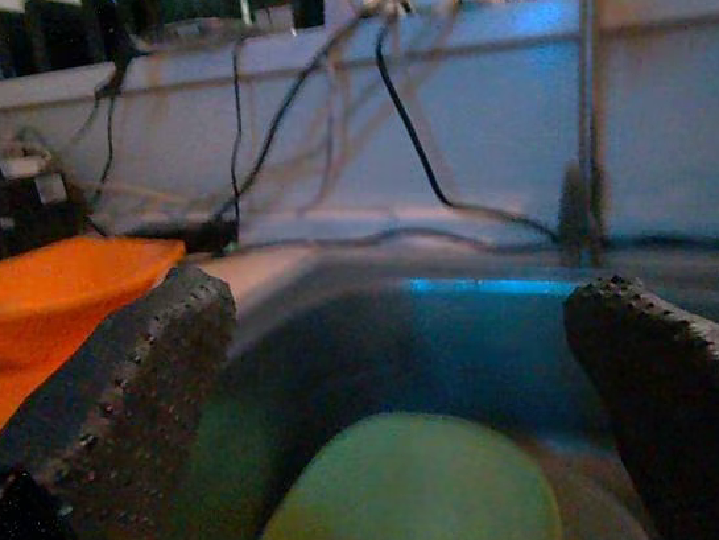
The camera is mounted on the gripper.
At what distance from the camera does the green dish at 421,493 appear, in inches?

about 14.6in

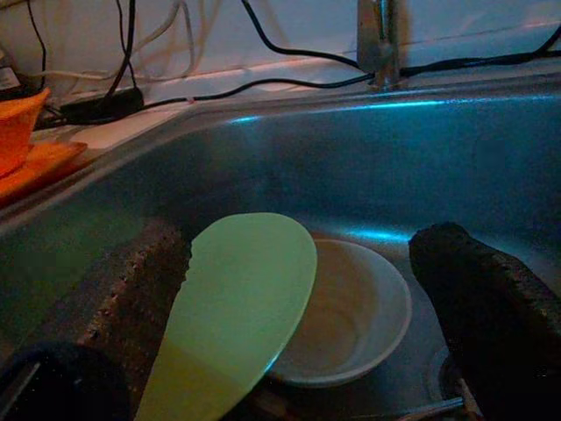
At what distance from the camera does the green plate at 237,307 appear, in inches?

about 11.0in

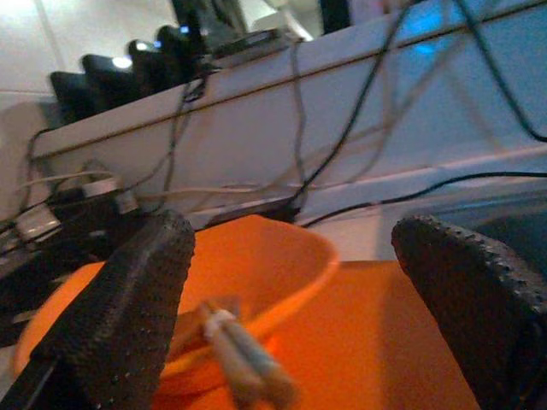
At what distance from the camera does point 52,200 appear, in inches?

about 22.1in

